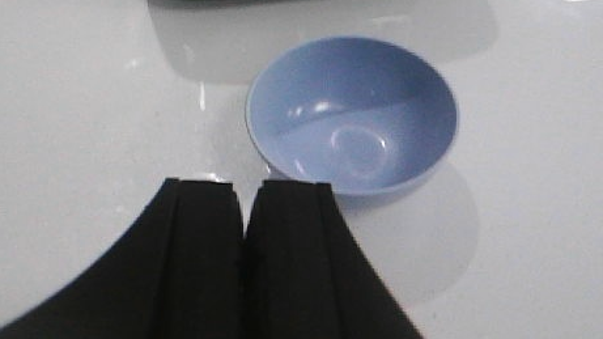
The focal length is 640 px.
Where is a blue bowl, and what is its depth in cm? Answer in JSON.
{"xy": [353, 114], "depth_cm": 46.4}
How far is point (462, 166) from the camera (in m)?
0.443
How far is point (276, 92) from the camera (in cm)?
44.7
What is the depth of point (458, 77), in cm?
49.7
